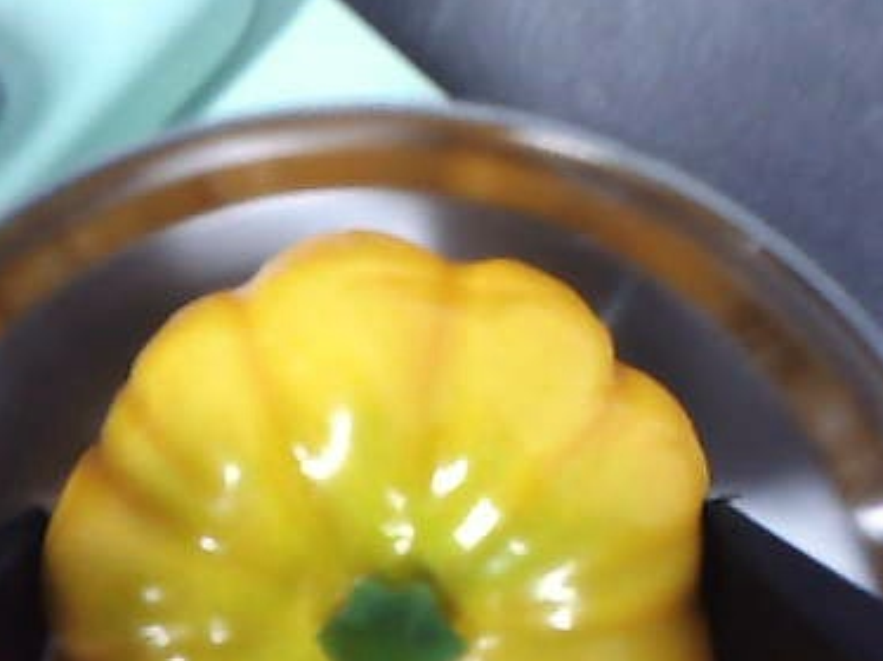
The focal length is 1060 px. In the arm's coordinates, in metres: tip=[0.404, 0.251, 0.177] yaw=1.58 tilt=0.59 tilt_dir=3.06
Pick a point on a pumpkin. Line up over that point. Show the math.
Pumpkin: at (393, 636)
Spot straight below the gripper: (381, 542)
Error right in the picture ≈ 0.000 m
Error up in the picture ≈ -0.009 m
Picture right, in the arm's axes = (cos(yaw), sin(yaw)) = (cos(1.58), sin(1.58)) = (-0.009, 1.000)
Picture up, in the arm's axes = (-sin(yaw), cos(yaw)) = (-1.000, -0.009)
Move = error right × picture right + error up × picture up = 0.000 × (-0.009, 1.000) + (-0.009) × (-1.000, -0.009) = (0.009, 0.000) m
Target = tip + move = (0.404, 0.251) + (0.009, 0.000) = (0.413, 0.251) m
Length of the move = √(0.009² + 0.000²) = 0.009 m
Already lined up (within 0.02 m)? 0.009 < 0.02, so yes
